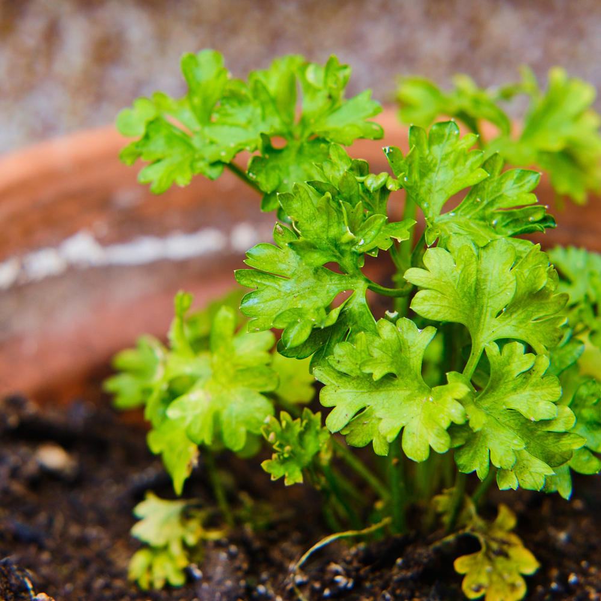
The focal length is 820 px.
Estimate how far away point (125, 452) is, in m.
0.214
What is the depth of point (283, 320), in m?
0.128
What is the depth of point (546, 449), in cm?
12.9
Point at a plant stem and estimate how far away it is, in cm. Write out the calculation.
Location: (404, 258)
Endpoints: (400, 316), (408, 195)
Apparent size = sqrt((408 - 400)^2 + (316 - 195)^2) = 121 px
Actual size ≈ 2.1 cm
Distance from the camera = focal length * actual size / apparent size = 820 * 2.1 / 121 = 14.2 cm
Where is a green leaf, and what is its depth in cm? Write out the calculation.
Location: (247, 124)
Endpoints: (122, 133), (378, 107)
Apparent size = sqrt((378 - 122)^2 + (133 - 107)^2) = 257 px
Actual size ≈ 4.7 cm
Distance from the camera = focal length * actual size / apparent size = 820 * 4.7 / 257 = 15.0 cm
